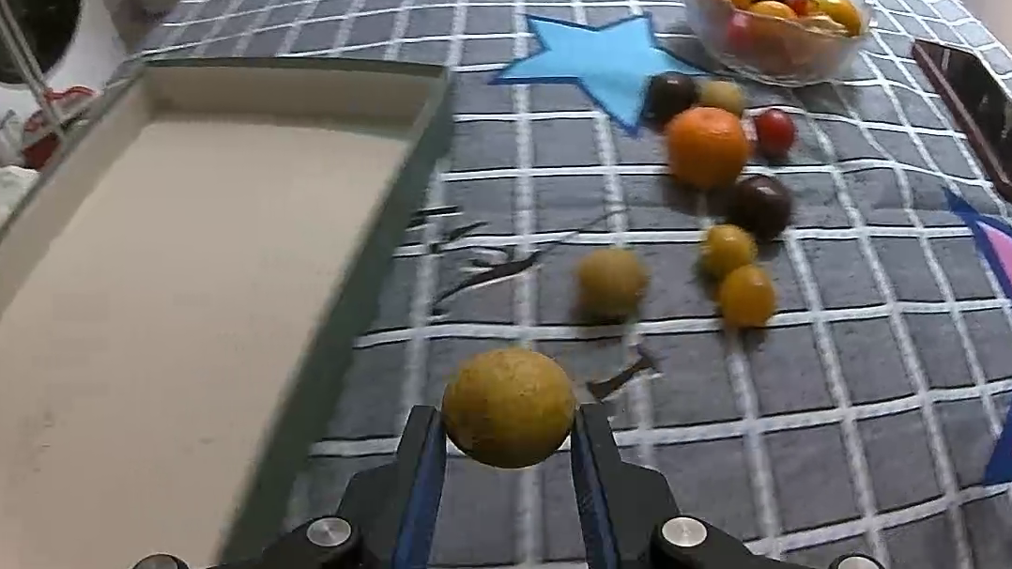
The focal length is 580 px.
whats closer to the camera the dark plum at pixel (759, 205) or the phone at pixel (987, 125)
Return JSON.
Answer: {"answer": "dark plum"}
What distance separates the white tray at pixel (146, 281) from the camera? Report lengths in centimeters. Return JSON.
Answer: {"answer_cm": 22.9}
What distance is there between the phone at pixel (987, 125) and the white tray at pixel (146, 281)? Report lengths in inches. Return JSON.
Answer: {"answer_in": 19.4}
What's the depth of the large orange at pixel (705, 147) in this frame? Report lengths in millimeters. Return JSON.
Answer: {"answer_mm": 233}
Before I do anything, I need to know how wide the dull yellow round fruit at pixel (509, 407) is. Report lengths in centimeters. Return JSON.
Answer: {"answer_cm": 2.7}
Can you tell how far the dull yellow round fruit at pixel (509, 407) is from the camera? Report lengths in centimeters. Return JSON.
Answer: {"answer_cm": 11.0}
